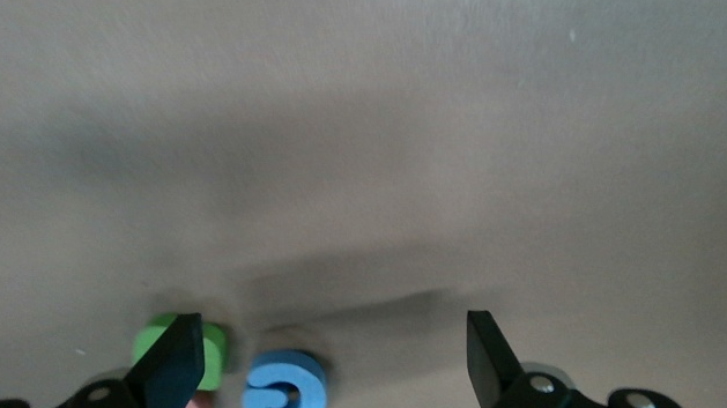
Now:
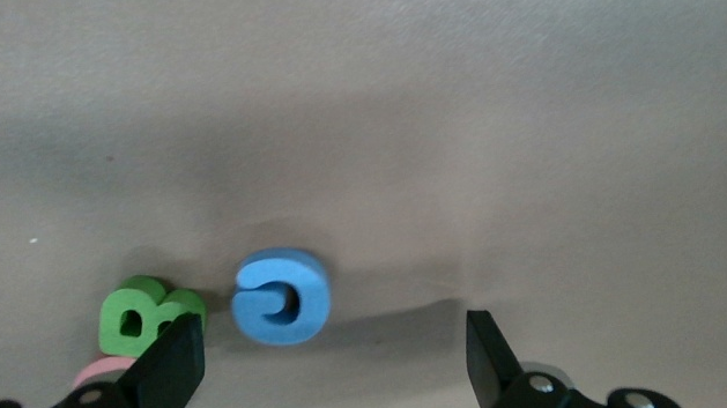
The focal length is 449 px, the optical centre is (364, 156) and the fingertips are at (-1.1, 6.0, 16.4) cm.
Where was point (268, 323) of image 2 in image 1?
out of view
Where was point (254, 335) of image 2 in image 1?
out of view
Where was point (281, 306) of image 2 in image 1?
[284, 403]
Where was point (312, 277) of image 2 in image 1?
[311, 378]
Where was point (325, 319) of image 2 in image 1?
out of view
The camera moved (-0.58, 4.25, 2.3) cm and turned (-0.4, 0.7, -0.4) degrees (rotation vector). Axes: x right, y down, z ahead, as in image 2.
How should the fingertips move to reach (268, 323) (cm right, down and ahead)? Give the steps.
Same point in image 1: out of view, so can't triangulate
Depth ~ 14.5 cm
Right of the camera = (x - centre x) * depth / focal length = (268 - 364) * 14.5 / 449 = -3.1 cm
Down from the camera = (y - centre y) * depth / focal length = (323 - 156) * 14.5 / 449 = 5.4 cm
Offset = (right, down, depth) - fingertips = (-3.1, 5.4, 14.5) - (-1.1, 6.0, 16.4) = (-2.0, -0.6, -1.9) cm
Between the fingers? maybe
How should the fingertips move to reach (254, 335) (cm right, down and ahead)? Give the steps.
Same point in image 1: out of view, so can't triangulate
Depth ~ 14.6 cm
Right of the camera = (x - centre x) * depth / focal length = (254 - 364) * 14.6 / 449 = -3.6 cm
Down from the camera = (y - centre y) * depth / focal length = (335 - 156) * 14.6 / 449 = 5.8 cm
Offset = (right, down, depth) - fingertips = (-3.6, 5.8, 14.6) - (-1.1, 6.0, 16.4) = (-2.5, -0.2, -1.8) cm
Between the fingers? maybe
